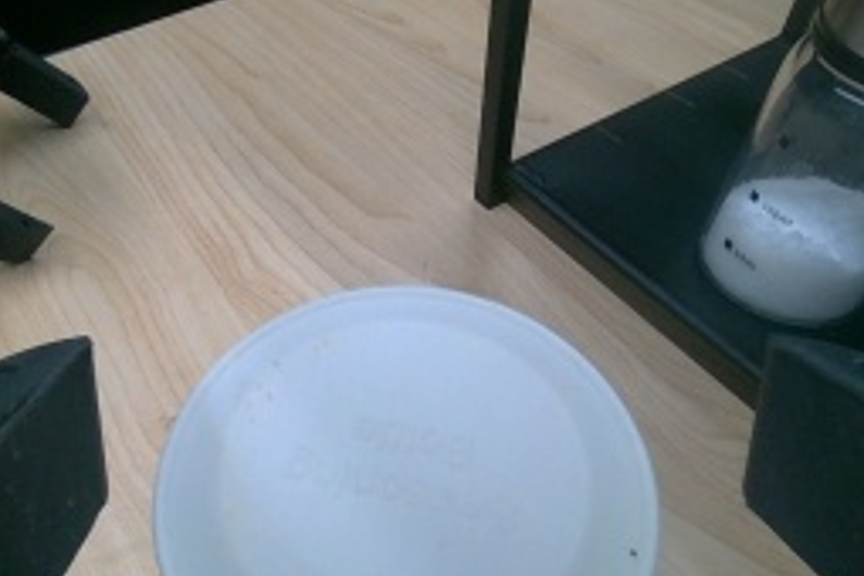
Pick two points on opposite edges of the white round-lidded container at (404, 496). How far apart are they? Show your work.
True span ≈ 5.3 cm
Edge pixels: (154, 503), (659, 503)
Span in pixels = 659 − 154 = 505 px
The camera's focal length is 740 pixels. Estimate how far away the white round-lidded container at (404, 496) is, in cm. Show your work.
Depth = focal length × true span ÷ span in pixels = 740 × 5.3 ÷ 505 = 7.8 cm
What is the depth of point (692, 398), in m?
0.24
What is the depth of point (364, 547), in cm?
7.4
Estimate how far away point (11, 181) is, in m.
0.33
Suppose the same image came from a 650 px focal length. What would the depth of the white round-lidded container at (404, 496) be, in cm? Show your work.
Depth = focal length × true span ÷ span in pixels = 650 × 5.3 ÷ 505 = 6.8 cm
